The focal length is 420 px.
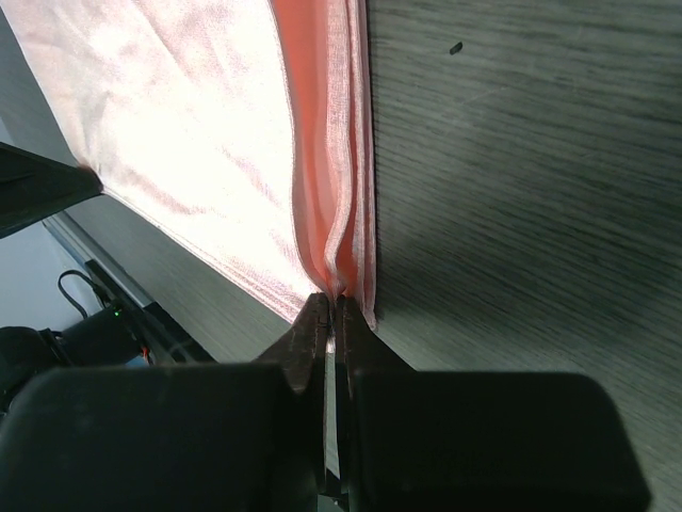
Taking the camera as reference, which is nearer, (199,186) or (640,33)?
(640,33)

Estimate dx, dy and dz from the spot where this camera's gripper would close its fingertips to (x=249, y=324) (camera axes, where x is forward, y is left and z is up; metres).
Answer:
(0.092, 0.051, -0.022)

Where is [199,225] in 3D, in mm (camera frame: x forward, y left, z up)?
(207, 71, 15)

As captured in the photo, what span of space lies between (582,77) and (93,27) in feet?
0.698

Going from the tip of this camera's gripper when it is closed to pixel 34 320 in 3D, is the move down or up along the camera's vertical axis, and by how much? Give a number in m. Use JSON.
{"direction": "down", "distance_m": 0.089}

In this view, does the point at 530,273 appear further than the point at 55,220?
No

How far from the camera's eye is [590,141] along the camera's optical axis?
7.7 centimetres

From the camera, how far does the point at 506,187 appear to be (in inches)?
3.66

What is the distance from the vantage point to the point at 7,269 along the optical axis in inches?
24.33

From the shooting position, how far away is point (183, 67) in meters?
0.155

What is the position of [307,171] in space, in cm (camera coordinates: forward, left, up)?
(13.2, 1.1, 2.7)

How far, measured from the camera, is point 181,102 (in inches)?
6.63

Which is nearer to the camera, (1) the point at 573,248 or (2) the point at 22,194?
(1) the point at 573,248

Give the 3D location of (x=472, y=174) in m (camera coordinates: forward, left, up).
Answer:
(0.097, -0.030, 0.019)

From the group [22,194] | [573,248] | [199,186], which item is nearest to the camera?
[573,248]

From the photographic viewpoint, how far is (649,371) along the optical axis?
90 mm

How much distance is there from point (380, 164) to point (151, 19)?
0.367 feet

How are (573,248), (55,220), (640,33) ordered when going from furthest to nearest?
(55,220), (573,248), (640,33)

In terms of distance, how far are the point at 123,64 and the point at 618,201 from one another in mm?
203

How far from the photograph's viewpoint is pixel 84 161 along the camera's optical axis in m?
0.280

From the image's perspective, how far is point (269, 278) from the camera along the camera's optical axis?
0.181 metres

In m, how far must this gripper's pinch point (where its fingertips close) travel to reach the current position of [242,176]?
0.061

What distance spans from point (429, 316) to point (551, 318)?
0.038 metres

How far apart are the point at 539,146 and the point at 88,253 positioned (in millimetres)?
541

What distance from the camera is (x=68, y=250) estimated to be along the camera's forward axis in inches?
22.64

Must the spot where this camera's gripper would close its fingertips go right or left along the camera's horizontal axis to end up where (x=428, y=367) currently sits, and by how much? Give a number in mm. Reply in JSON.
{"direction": "right", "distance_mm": 32}

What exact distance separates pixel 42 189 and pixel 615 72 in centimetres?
30.8
